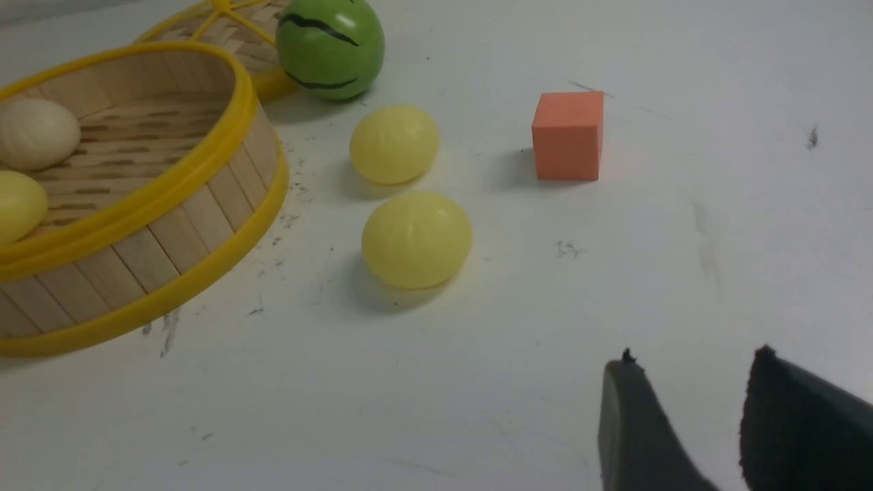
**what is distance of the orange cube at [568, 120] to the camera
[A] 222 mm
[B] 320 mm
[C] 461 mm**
B

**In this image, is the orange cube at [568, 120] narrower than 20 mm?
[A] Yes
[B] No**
B

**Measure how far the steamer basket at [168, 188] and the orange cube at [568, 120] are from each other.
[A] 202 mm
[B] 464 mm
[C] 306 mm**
A

